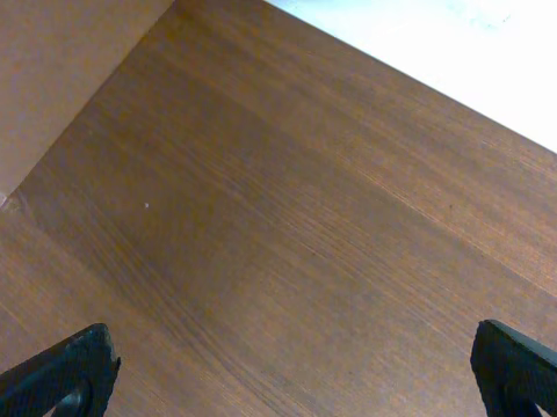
Query: What is the distance between the camera and the spot at pixel x=154, y=330?
Result: 440 mm.
Query: I want to know how far the spot at pixel x=455, y=273 is from the spot at pixel x=189, y=368.
Result: 313 mm.
Query: Tell me how far it is between the spot at pixel x=154, y=330 and the spot at pixel x=102, y=108.
Result: 308 mm.
Query: How far is the spot at pixel x=455, y=273 from me, looking through this camera?
Result: 404 mm.
Query: How far is the spot at pixel x=269, y=37 located from the spot at pixel x=30, y=348?
Result: 493 mm.
Query: How far away from the viewer does the spot at pixel x=269, y=37 sit?
Result: 517 mm.
Query: What distance is the spot at pixel x=189, y=368 from the camera at?
Result: 423 mm.
